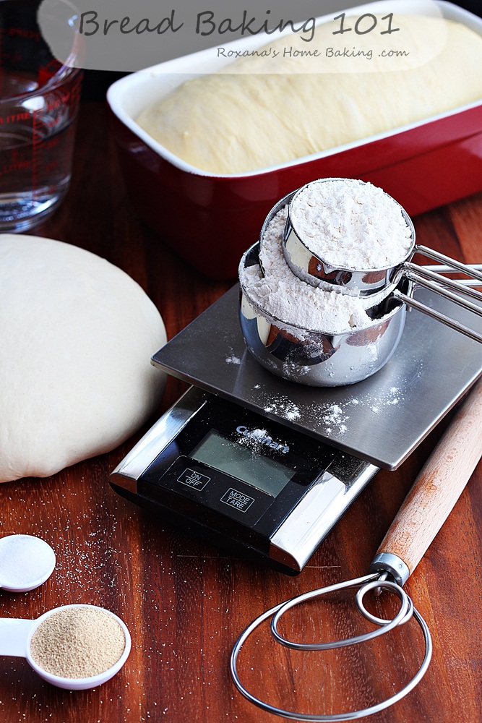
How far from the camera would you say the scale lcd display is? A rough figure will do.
The scale lcd display has a depth from the camera of 56 cm.
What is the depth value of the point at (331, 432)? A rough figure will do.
The point at (331, 432) has a depth from the camera of 55 cm.
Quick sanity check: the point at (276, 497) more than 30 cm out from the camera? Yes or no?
yes
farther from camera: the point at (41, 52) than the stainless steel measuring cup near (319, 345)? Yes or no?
yes
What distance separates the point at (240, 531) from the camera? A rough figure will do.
From the viewpoint of this photo, the point at (240, 531) is 54 cm away.
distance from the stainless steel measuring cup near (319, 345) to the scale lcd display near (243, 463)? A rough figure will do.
The real-world distance between the stainless steel measuring cup near (319, 345) and the scale lcd display near (243, 463) is approximately 7 cm.
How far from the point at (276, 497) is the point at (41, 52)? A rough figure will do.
The point at (41, 52) and the point at (276, 497) sit about 40 cm from each other.
